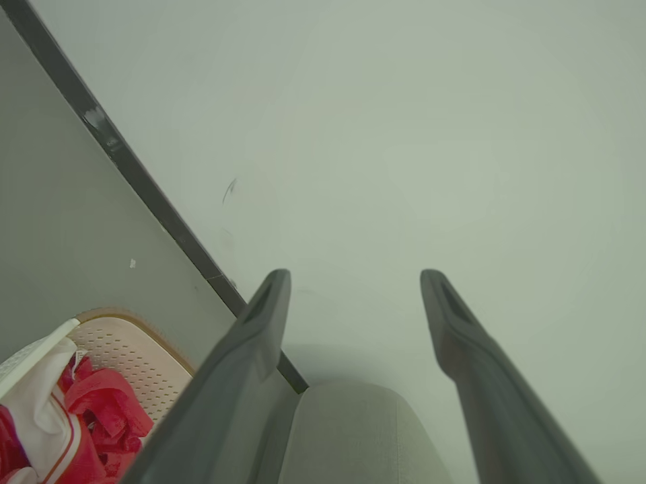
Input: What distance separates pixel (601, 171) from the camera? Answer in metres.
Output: approximately 0.476m
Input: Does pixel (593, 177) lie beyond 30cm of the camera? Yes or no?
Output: yes
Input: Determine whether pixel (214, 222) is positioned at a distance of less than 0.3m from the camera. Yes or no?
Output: no
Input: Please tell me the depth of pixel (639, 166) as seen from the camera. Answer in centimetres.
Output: approximately 45.9cm
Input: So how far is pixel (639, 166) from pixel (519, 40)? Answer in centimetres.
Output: approximately 28.8cm
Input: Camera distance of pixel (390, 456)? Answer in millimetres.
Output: approximately 559mm
